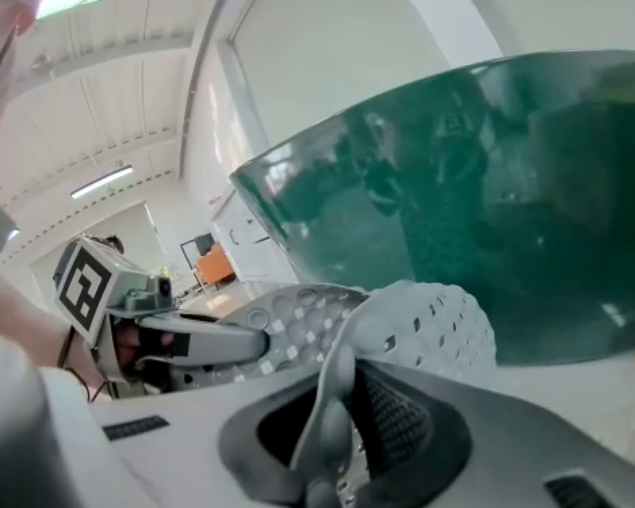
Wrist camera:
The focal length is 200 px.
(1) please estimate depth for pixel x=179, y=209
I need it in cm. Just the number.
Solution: 459.8
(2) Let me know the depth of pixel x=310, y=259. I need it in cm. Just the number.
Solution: 48.1
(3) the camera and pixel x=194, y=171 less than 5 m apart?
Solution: Yes
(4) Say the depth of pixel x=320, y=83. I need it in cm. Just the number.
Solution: 112.0
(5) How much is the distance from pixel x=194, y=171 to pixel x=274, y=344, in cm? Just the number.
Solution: 437.4
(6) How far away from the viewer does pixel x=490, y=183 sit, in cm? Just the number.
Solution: 18.7
